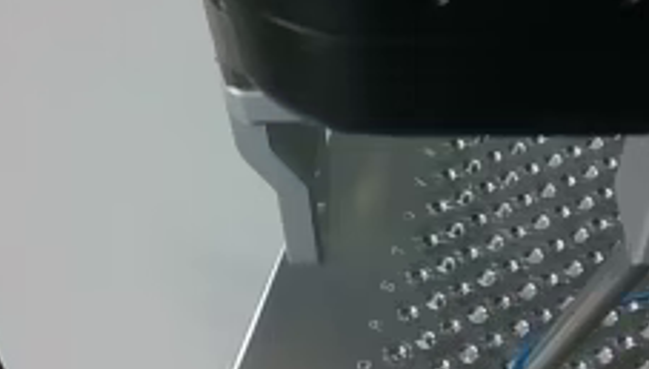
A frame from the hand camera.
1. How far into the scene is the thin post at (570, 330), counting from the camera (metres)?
0.285
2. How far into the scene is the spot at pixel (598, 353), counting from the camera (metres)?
0.390
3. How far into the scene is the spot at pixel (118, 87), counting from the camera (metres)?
0.454
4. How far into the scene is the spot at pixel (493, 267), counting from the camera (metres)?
0.404
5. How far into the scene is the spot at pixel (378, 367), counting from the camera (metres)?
0.371
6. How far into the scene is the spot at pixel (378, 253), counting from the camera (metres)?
0.401
